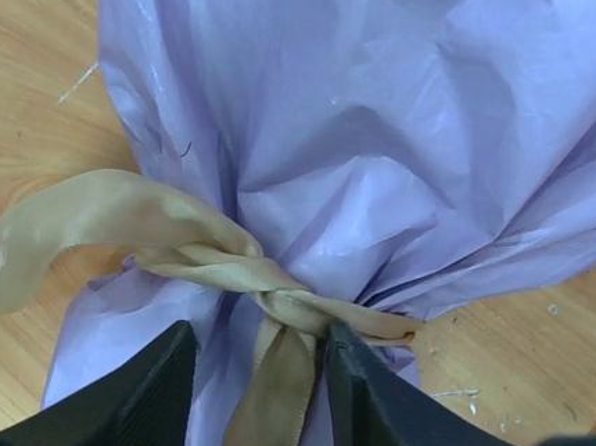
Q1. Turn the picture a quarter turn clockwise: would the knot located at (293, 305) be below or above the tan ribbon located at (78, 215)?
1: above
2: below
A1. 2

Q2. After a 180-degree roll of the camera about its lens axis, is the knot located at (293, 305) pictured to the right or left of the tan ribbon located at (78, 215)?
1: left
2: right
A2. 1

